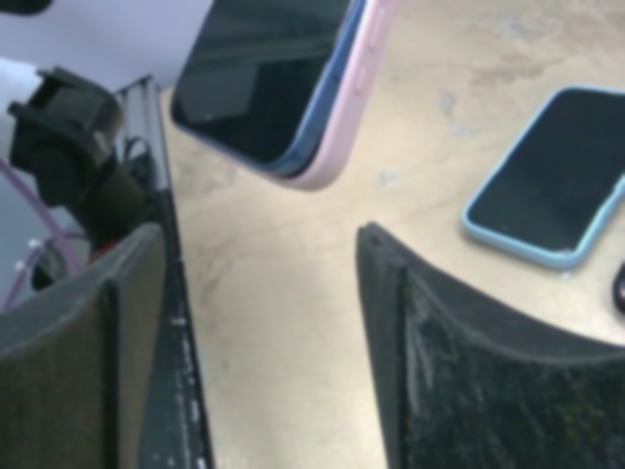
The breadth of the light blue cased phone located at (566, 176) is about 8.1 cm.
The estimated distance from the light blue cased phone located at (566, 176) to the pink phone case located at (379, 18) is 26.3 cm.
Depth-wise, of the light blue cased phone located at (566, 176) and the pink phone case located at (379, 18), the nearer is the pink phone case.
